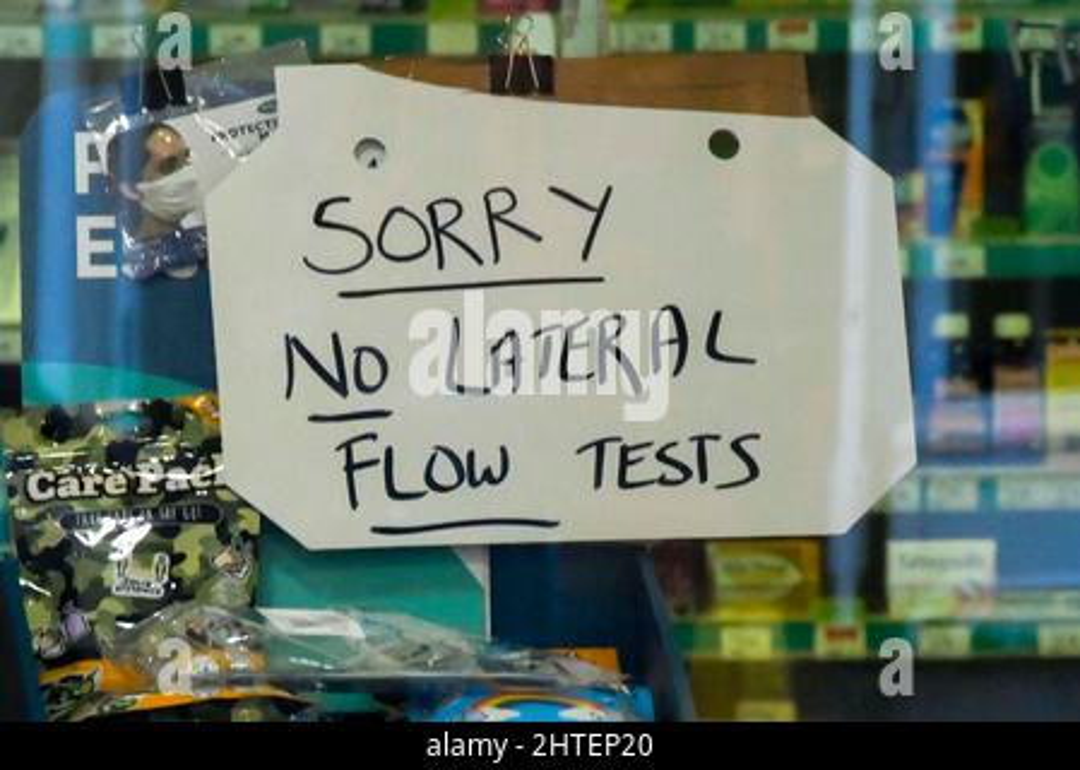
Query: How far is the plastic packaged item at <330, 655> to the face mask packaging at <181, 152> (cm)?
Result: 21.5 cm.
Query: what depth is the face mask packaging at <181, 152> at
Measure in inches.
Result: 42.1 in.
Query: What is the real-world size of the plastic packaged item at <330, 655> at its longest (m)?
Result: 0.207 m.
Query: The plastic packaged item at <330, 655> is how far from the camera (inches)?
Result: 42.0 in.
